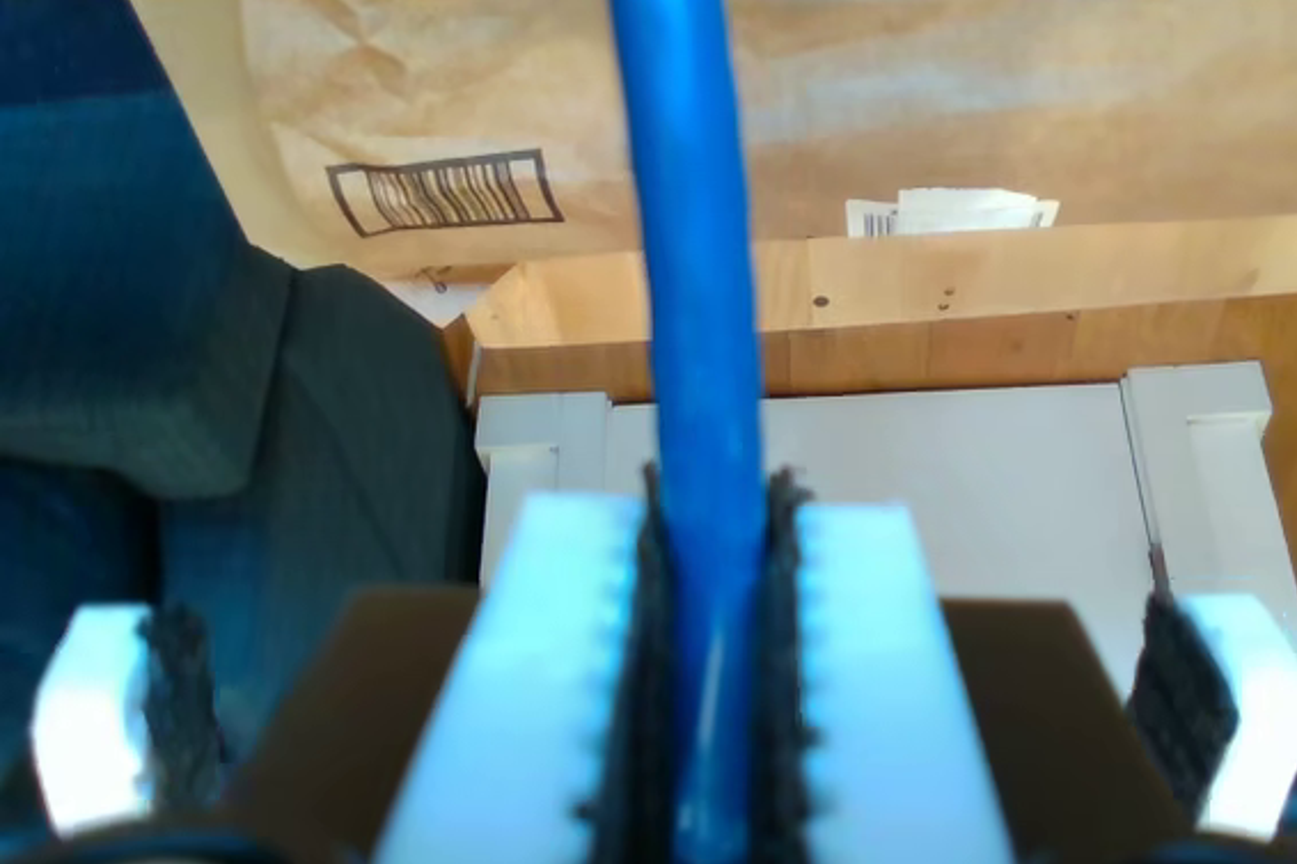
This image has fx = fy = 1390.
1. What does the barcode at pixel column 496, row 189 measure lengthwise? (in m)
0.073
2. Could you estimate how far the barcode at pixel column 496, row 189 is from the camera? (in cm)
47.6
